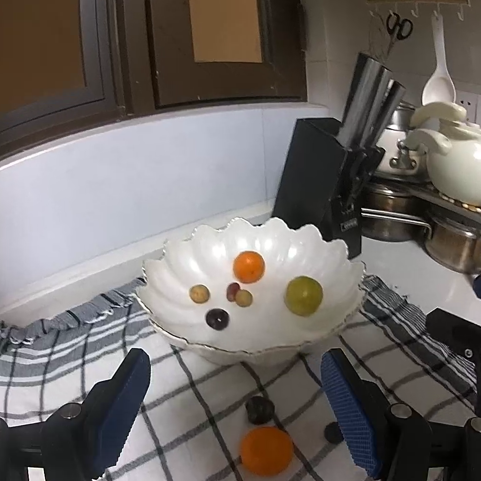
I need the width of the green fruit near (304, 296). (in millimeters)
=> 47 mm.
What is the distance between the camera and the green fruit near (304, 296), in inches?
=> 13.8 in.
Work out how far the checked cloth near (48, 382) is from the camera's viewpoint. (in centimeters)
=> 30.4 cm.
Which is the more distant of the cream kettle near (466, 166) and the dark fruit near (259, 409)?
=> The cream kettle.
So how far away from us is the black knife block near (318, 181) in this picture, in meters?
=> 0.412 m.
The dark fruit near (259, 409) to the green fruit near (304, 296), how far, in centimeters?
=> 15.2 cm.
